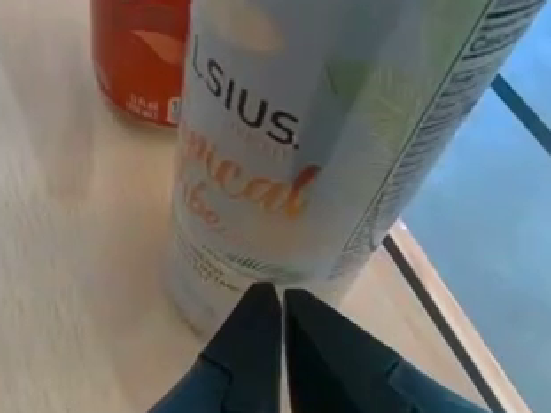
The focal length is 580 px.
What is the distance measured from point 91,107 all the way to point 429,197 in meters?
1.353

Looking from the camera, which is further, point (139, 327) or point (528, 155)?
point (528, 155)

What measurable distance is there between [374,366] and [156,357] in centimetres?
11.6

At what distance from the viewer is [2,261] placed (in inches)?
7.11

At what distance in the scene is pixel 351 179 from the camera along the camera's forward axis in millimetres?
117

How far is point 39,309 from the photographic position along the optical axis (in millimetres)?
175

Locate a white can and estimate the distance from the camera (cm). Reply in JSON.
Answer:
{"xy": [318, 87], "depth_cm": 10.0}

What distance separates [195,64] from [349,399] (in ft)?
0.242

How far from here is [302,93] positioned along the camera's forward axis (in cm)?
10.1

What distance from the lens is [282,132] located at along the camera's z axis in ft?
0.358

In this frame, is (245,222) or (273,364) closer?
(273,364)

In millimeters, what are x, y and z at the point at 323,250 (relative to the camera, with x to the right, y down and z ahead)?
(11, 10, 137)

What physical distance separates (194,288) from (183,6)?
83mm

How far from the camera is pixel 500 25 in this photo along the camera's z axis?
9.2 centimetres

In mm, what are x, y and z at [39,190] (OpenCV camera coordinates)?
(-83, -6, 198)

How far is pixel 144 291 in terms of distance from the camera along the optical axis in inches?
7.34

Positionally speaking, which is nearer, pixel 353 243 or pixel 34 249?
pixel 353 243

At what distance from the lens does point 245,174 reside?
12.1 cm
